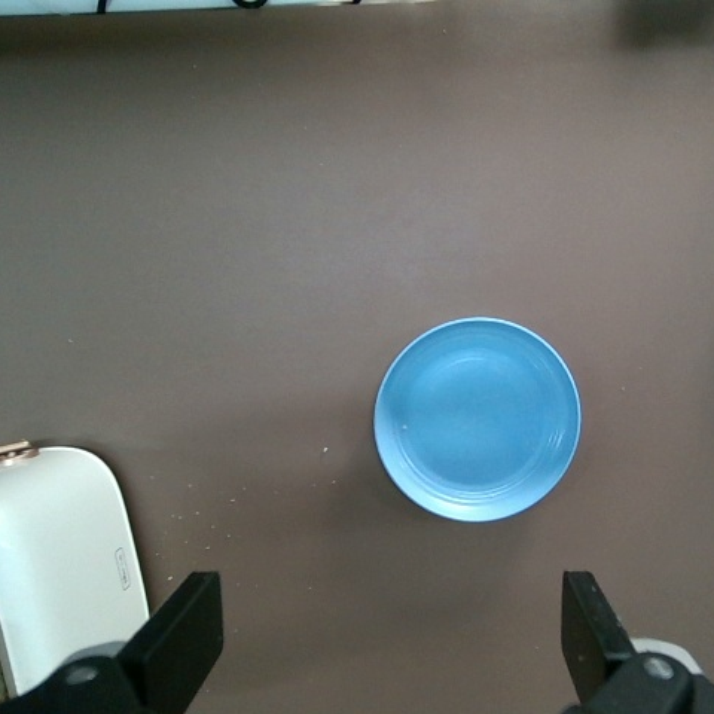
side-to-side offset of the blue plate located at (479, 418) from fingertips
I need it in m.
0.06 m right or so.

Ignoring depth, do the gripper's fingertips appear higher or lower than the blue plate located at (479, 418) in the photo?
The gripper's fingertips are lower in the photo.

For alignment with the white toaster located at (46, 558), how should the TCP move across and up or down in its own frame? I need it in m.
It's 0.27 m left and 0.10 m down in the gripper's frame.

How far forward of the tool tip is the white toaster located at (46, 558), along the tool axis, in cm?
Around 24 cm to go.

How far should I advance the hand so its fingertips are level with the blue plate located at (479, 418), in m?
About 0.40 m, forward only.

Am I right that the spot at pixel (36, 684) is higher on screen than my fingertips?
No.

